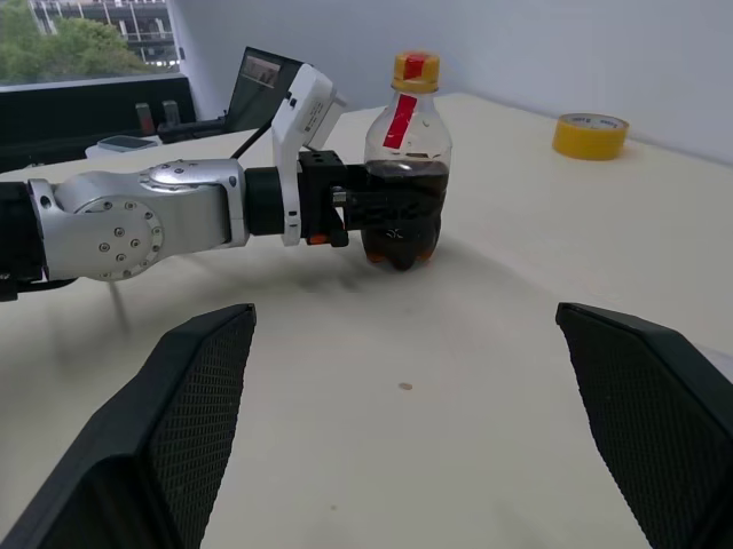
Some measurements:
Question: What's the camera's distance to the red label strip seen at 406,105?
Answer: Roughly 13 in

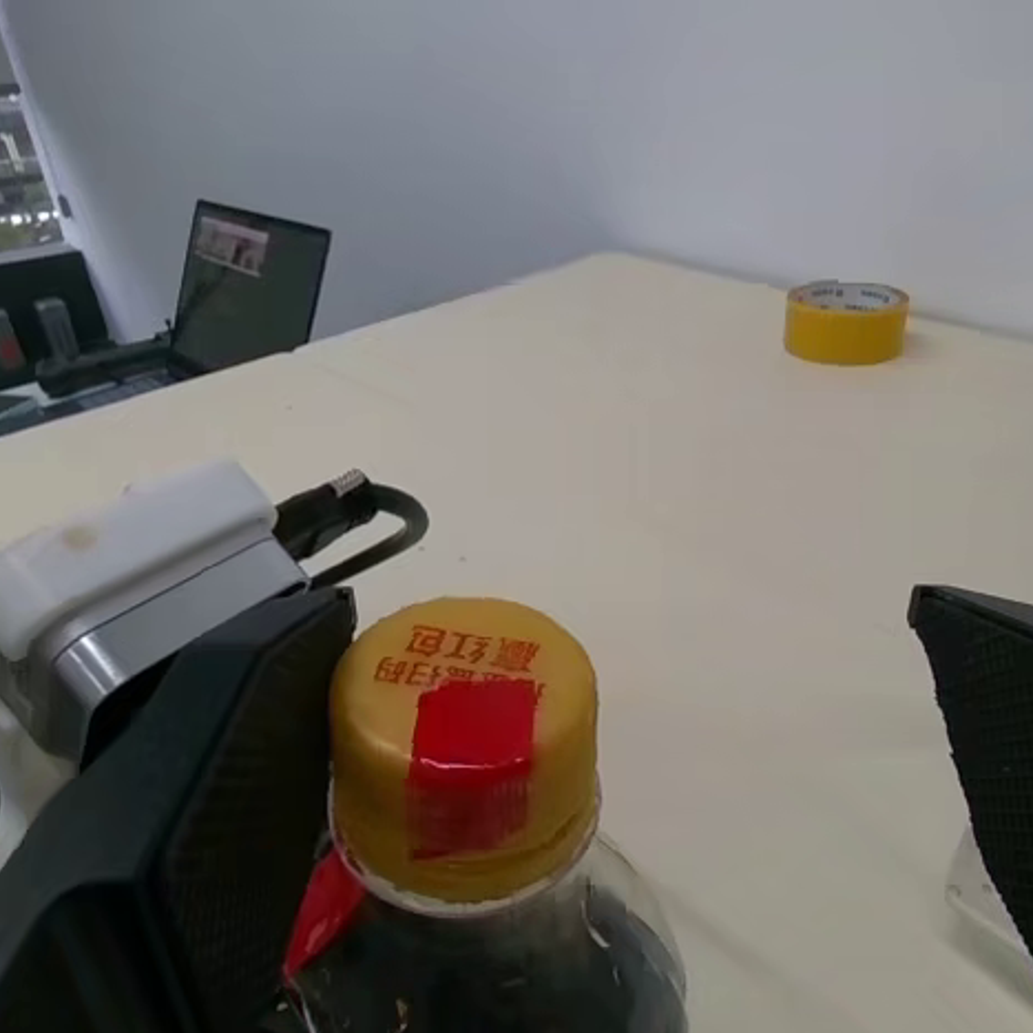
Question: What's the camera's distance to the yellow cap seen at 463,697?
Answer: Roughly 3 in

